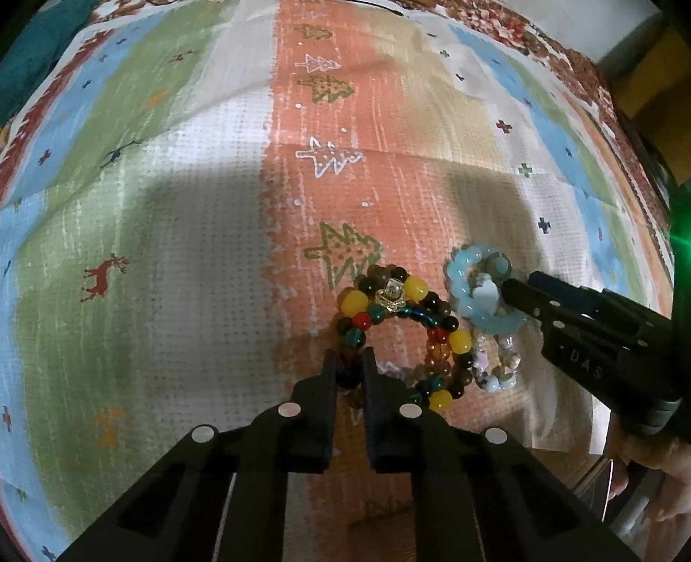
What's the camera depth reading for the surface at column 371, row 138 (millimetres)?
179 millimetres.

What's the z-distance of the surface at column 274, row 309 from the camera (millimetres)?
130 millimetres.

What's the distance to the surface at column 191, row 81 from the camera position (millimetres)?
163 millimetres.

How much distance separates the camera from the surface at column 391, row 117 (millimetres)?
191 millimetres.

Depth reading at the surface at column 477, row 109 (millimetres)?
223 millimetres.

How long would a straight line from the surface at column 477, row 109 to the surface at column 191, row 81 be (millimetres)?
270 millimetres.

